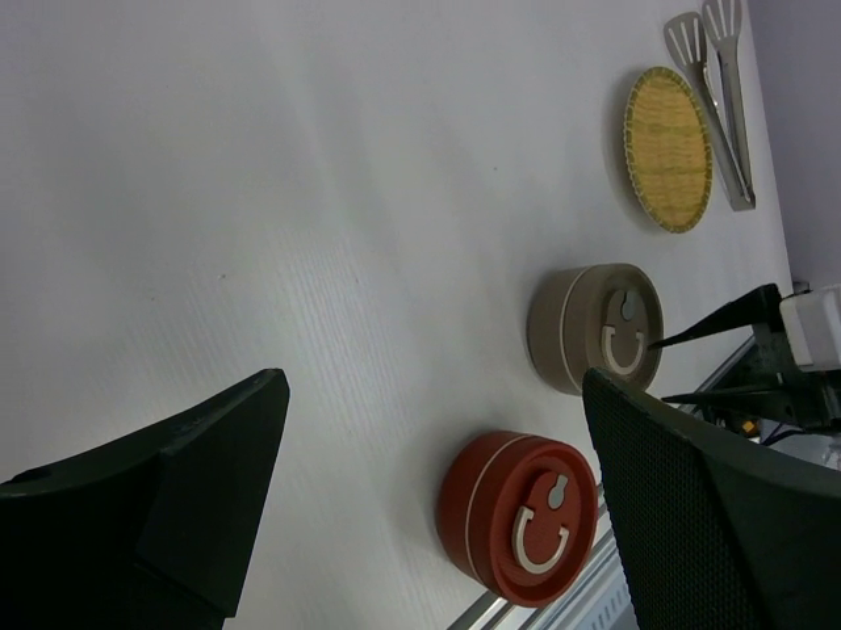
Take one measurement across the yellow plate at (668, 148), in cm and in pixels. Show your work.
Real size: about 17.5 cm
Edge pixels: (663, 68), (673, 231)
Apparent size = sqrt((673 - 663)^2 + (231 - 68)^2) = 163 px
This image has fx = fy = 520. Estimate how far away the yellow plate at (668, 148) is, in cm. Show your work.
Depth = focal length * real size / apparent size = 520 * 17.5 / 163 = 55.8 cm
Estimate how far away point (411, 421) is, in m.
0.37
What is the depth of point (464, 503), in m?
0.35
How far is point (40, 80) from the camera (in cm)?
24.1
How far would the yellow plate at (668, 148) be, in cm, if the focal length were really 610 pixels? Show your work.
Depth = focal length * real size / apparent size = 610 * 17.5 / 163 = 65.5 cm
